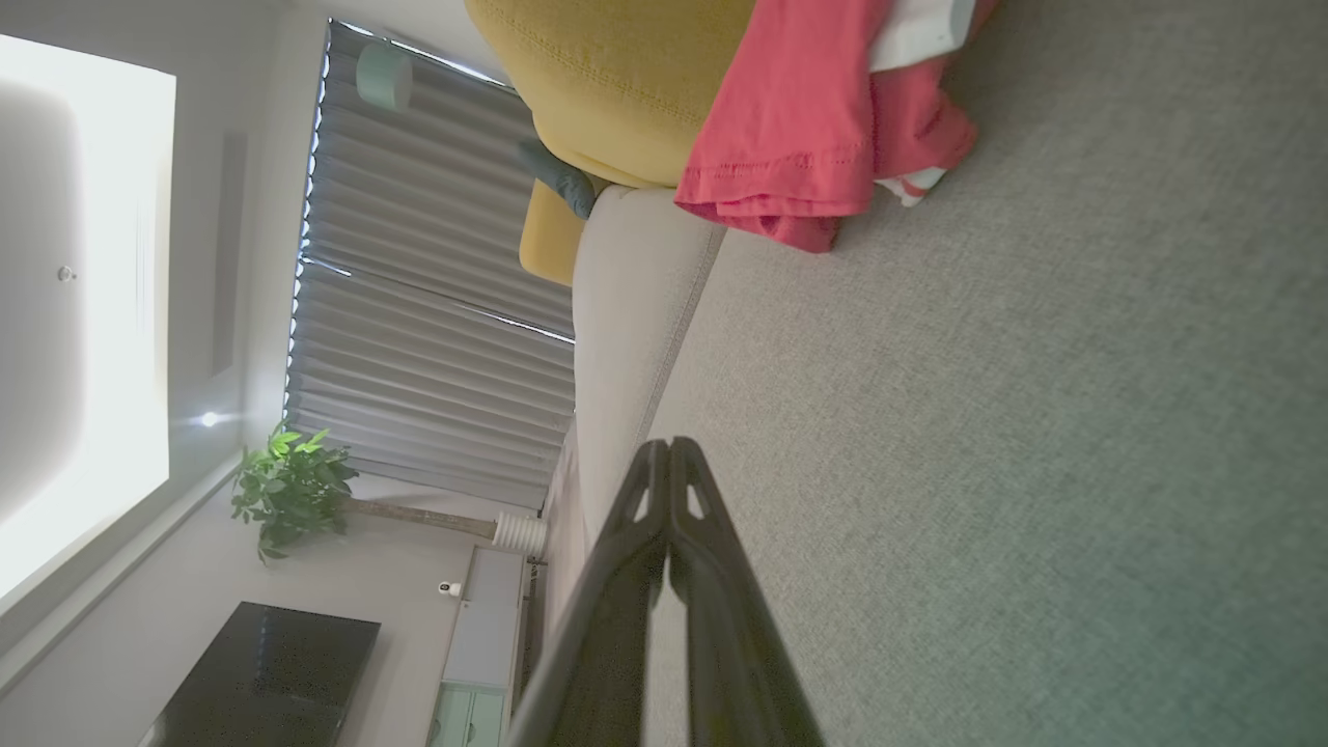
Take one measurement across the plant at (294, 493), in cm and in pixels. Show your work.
Real size ≈ 67.8 cm
Edges: (271, 435), (310, 533)
Size in the image = sqrt((310 - 271)^2 + (533 - 435)^2) = 105 px
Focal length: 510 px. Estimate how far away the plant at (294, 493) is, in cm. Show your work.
Depth = focal length * real size / size in the image = 510 * 67.8 / 105 = 329.3 cm
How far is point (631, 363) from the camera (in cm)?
71.8
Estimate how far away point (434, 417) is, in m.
3.933
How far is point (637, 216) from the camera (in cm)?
106.0
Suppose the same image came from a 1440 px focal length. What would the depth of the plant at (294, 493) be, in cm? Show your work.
Depth = focal length * real size / size in the image = 1440 * 67.8 / 105 = 929.8 cm
